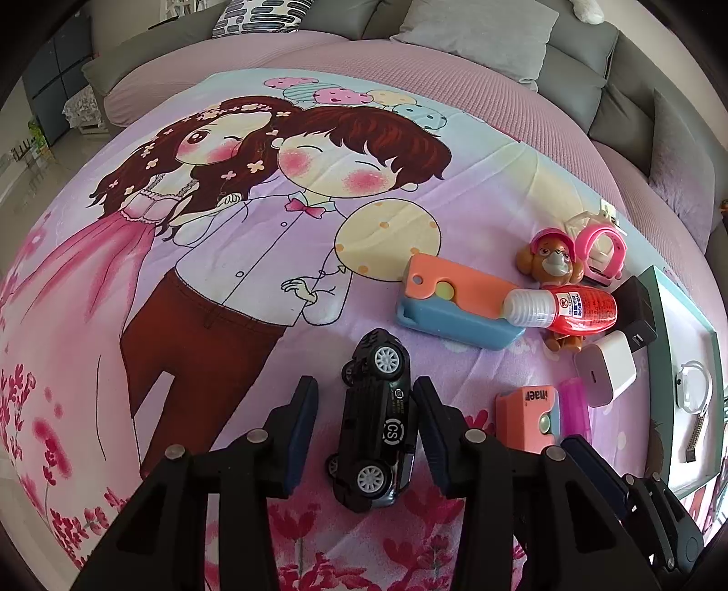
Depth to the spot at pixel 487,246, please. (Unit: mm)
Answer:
168mm.
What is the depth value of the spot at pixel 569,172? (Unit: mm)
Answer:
259mm.
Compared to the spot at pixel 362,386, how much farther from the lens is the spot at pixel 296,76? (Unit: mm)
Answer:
158mm.
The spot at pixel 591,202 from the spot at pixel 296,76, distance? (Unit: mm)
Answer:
399mm.
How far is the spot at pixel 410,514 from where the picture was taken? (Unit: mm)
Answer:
100mm.
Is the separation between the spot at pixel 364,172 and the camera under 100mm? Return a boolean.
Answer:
False
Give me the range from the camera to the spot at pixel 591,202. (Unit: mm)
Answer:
227mm.
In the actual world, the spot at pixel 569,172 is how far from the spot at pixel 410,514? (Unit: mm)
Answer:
406mm.
